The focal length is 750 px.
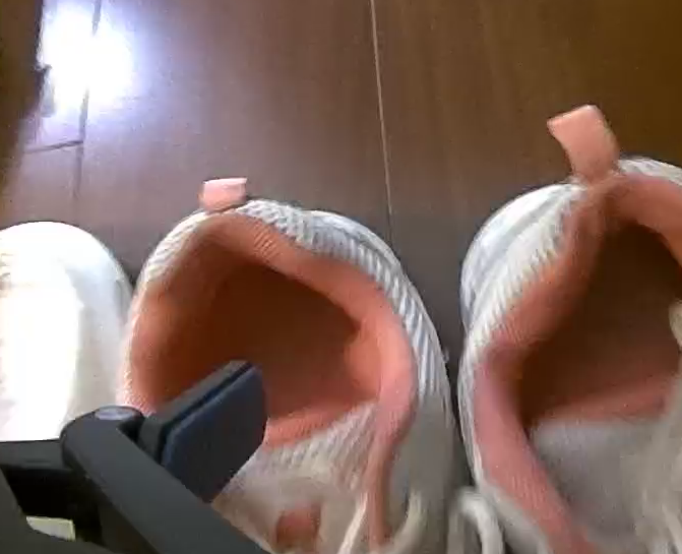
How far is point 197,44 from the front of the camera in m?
0.298

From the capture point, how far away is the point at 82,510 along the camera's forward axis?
86 mm

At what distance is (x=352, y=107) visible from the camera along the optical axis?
0.273 m

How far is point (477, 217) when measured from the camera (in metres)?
0.252

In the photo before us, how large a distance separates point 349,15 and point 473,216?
3.78 inches

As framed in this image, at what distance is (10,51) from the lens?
326mm

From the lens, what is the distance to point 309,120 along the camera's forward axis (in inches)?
10.86

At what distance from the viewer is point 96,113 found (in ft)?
0.988

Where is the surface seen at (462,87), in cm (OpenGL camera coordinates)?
(4.3, 6.8, -26.6)

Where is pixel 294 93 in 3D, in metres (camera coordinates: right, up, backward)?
(-0.019, 0.068, -0.281)

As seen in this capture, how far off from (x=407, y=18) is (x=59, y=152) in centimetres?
15.2

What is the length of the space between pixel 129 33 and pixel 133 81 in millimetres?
25

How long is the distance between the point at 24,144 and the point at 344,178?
0.480ft

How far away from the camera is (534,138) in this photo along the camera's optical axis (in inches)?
10.03

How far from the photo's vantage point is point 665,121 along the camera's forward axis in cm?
24.4

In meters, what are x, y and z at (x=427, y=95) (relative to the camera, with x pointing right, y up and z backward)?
(0.030, 0.065, -0.268)

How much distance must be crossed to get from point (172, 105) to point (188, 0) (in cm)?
4.9
